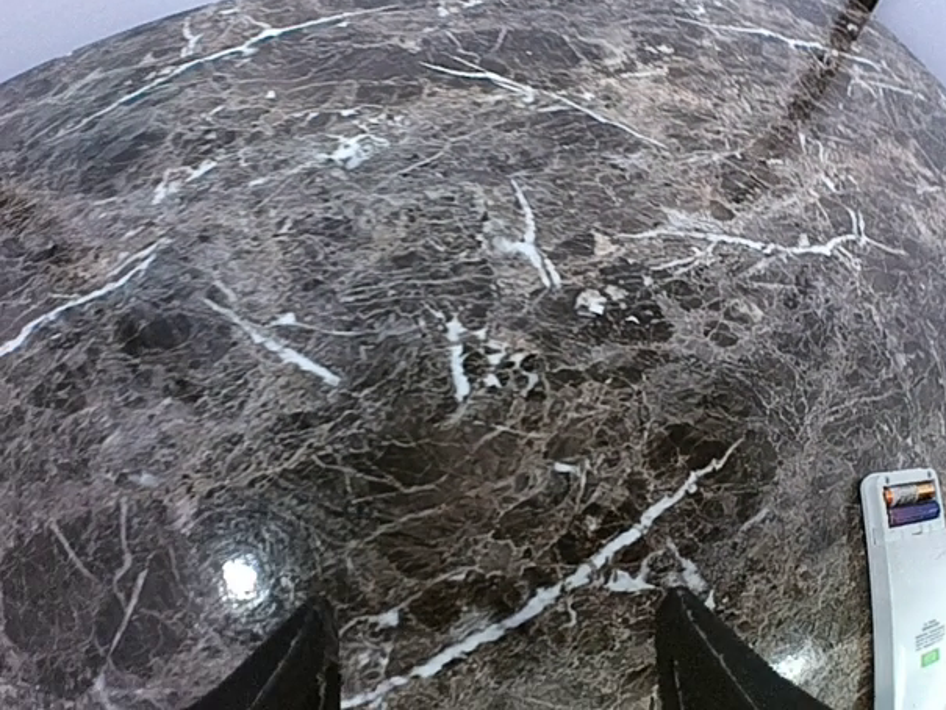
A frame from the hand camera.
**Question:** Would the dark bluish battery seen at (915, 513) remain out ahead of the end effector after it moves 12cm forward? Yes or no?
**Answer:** No.

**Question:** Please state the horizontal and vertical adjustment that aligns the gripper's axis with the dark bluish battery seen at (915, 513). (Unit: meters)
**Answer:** 0.214m to the right, 0.077m down.

